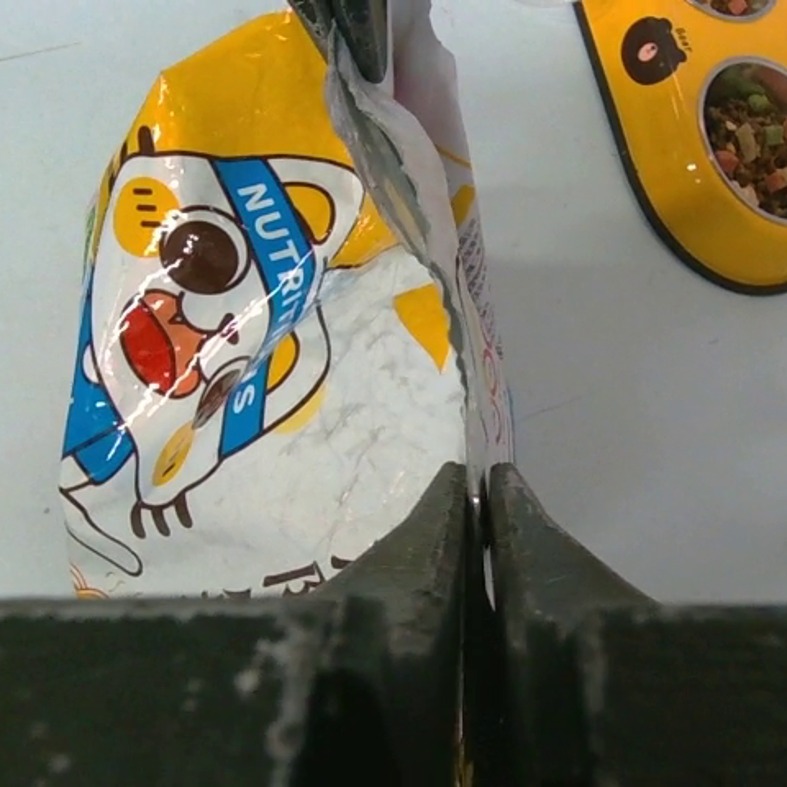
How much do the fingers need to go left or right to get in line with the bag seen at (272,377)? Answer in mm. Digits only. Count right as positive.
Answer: -54
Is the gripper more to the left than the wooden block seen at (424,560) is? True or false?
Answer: Not in frame.
